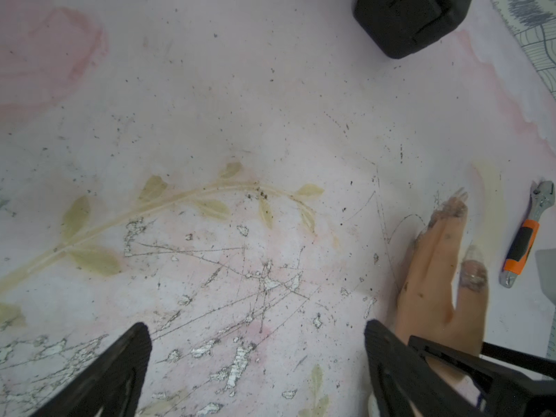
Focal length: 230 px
> Need depth of the point at (351, 70) from the camera. Use cm.
22.9 cm.
> Taking depth into account, what's the distance between the point at (233, 180) and the orange-handled wrench located at (524, 237)? Use cm.
Approximately 47.5 cm.
> Q: distance between the point at (325, 330) and the point at (419, 345)? Use cm.
Estimated: 7.5 cm.
> Out of the orange-handled wrench located at (524, 237) and the point at (162, 125), which is closer in?
The point at (162, 125) is closest.
